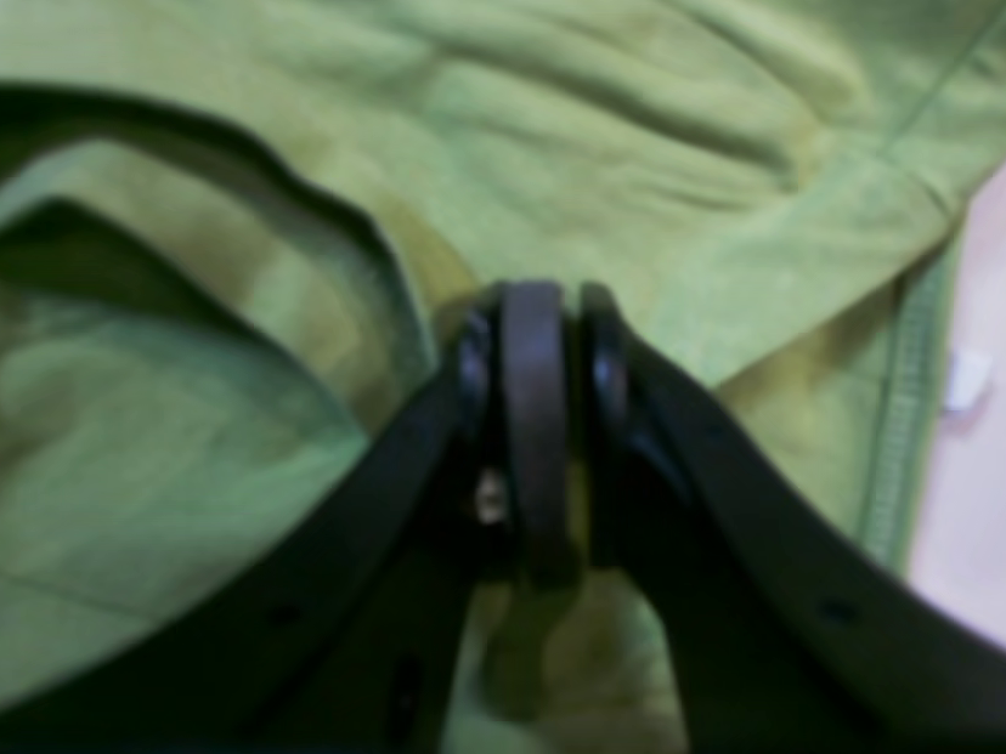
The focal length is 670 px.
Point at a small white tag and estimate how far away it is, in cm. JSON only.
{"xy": [967, 361], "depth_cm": 13.1}
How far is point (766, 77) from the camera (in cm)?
11.6
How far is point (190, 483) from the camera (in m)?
0.114
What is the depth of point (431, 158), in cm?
11.6
